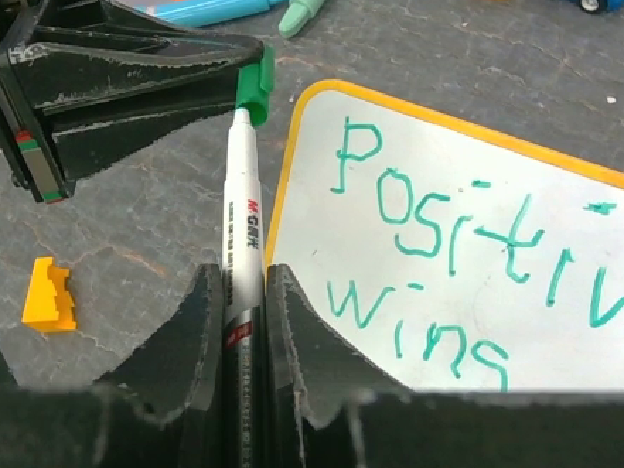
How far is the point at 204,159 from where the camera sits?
61.0 cm

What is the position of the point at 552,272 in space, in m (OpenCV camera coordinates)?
(0.111, 0.017, 0.295)

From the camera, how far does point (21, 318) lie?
0.572 m

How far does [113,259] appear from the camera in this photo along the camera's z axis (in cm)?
57.9

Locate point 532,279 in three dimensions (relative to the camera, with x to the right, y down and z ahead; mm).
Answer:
(104, 21, 301)

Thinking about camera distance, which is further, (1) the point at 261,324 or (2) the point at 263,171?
(2) the point at 263,171

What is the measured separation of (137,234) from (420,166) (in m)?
0.351

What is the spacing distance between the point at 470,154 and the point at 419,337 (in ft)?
0.346

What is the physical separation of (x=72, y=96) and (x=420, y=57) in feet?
1.529

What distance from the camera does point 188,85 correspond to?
0.207 meters

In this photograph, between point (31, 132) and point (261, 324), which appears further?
point (31, 132)

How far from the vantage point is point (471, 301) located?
0.322 meters

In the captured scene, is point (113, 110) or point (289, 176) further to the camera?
point (289, 176)

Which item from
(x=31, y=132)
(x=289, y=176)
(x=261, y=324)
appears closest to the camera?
(x=261, y=324)

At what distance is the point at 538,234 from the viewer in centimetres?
29.5

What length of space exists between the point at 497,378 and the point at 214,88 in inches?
8.40

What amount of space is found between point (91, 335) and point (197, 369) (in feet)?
1.651

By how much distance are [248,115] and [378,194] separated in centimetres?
16.1

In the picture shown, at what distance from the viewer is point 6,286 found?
59.3 cm

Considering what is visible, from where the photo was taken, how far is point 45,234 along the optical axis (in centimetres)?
61.0

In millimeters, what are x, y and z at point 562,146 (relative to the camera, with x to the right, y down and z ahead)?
(209, -74, 529)

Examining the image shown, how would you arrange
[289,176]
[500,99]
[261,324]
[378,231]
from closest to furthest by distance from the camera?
[261,324] < [378,231] < [289,176] < [500,99]

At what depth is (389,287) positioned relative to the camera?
1.141ft
